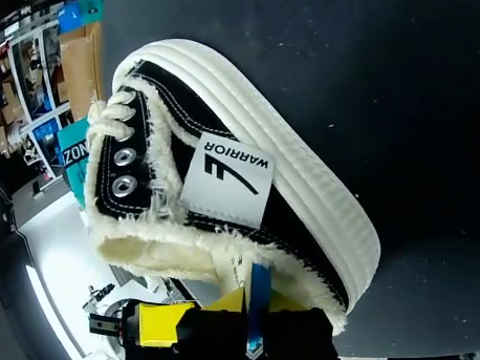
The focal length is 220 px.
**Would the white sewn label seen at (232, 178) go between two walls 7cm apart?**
yes

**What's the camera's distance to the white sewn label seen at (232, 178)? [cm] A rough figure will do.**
About 9cm.

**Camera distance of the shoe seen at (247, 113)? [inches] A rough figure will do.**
I'd estimate 4in.

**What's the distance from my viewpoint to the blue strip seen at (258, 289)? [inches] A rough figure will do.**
It's roughly 4in from the lens.

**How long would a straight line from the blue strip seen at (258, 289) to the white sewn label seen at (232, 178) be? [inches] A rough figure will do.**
Roughly 2in in a straight line.

